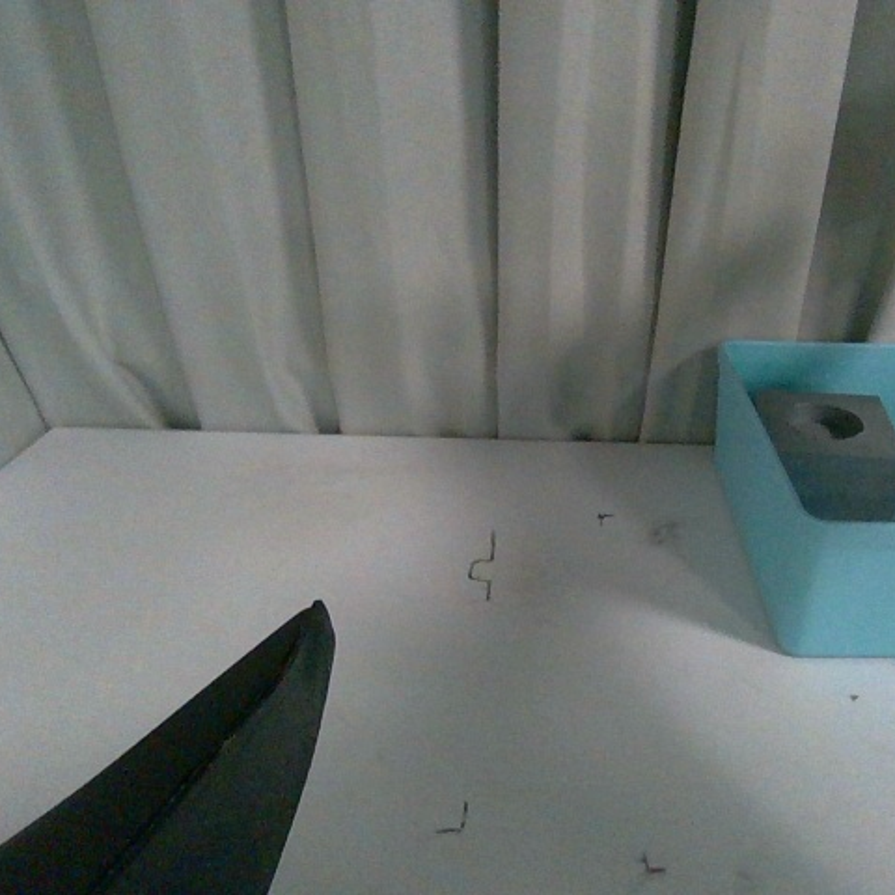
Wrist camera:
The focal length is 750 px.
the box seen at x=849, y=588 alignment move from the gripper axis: Right: 6 inches, then down: 7 inches.
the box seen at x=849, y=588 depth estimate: 16 inches.
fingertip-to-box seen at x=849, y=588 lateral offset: Right: 6 inches.
